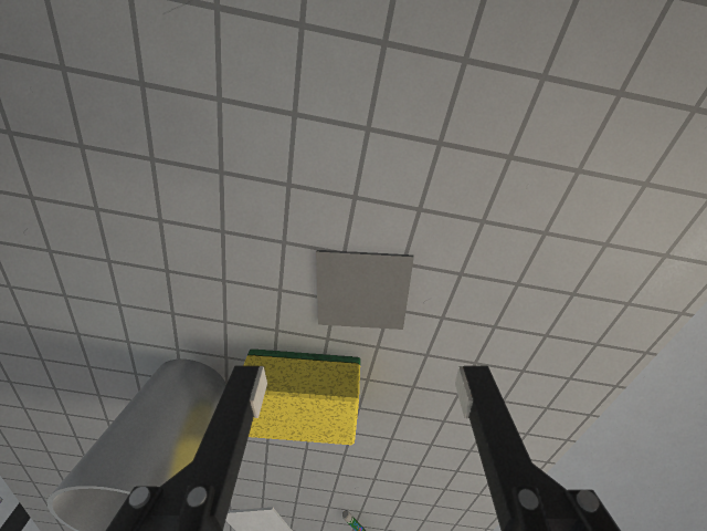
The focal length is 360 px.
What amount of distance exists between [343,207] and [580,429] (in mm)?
301

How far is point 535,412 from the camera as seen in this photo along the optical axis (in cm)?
31.4

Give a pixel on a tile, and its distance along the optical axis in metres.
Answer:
[362,289], 0.247 metres

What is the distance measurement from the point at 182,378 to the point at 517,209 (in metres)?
0.269

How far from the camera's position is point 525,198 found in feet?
0.684

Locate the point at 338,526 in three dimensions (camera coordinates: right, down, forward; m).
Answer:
(-0.019, 0.333, 0.458)

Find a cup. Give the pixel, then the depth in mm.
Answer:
(140, 445), 228 mm

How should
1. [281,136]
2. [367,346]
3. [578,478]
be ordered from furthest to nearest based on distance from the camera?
1. [578,478]
2. [367,346]
3. [281,136]

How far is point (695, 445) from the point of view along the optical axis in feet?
5.565

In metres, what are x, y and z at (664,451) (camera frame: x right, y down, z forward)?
(1.507, 0.902, 1.737)

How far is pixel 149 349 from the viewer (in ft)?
0.964

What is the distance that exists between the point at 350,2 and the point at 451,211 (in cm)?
11.8

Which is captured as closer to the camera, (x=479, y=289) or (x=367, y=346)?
(x=479, y=289)

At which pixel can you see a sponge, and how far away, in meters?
(307, 396), 0.254 meters

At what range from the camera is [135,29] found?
0.172m

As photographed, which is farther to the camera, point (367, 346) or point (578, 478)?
point (578, 478)

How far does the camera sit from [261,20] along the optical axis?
0.167 meters

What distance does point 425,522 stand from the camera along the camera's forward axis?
17.36 inches

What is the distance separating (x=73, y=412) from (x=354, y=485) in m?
0.296

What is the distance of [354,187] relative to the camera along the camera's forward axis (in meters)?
0.210
